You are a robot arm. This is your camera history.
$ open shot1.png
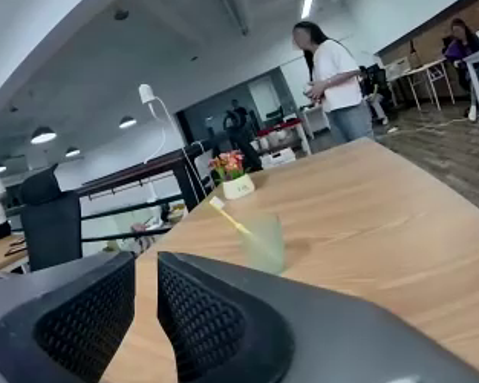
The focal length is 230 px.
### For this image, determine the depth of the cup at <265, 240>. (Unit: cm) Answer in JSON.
{"answer_cm": 43.1}

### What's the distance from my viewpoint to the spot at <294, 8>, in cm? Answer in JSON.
{"answer_cm": 474.8}

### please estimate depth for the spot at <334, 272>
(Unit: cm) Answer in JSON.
{"answer_cm": 40.4}

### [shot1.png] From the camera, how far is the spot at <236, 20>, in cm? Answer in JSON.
{"answer_cm": 446.9}

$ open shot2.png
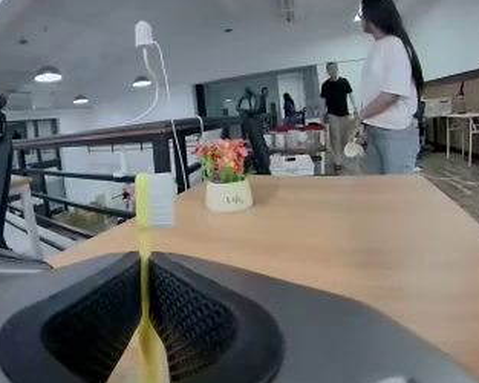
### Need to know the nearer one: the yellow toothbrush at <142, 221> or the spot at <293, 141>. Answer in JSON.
{"answer": "yellow toothbrush at <142, 221>"}

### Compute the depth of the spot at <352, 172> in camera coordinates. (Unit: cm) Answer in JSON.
{"answer_cm": 361.4}

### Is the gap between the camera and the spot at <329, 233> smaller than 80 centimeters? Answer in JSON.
{"answer": true}

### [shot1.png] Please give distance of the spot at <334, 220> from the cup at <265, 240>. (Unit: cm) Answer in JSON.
{"answer_cm": 21.8}

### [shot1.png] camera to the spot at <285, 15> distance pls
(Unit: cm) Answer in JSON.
{"answer_cm": 483.8}

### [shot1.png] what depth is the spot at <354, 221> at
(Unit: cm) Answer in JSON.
{"answer_cm": 52.4}

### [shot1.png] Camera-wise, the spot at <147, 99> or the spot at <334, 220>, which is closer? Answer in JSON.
{"answer": "spot at <334, 220>"}

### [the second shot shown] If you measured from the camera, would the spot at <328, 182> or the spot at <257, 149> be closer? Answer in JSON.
{"answer": "spot at <328, 182>"}

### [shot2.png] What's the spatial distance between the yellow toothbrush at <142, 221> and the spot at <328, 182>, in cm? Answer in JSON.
{"answer_cm": 80.8}

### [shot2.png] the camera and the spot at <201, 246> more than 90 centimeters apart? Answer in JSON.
{"answer": false}

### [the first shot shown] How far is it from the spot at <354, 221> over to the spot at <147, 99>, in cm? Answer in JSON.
{"answer_cm": 109.2}

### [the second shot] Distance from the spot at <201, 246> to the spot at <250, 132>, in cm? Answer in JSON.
{"answer_cm": 97.1}

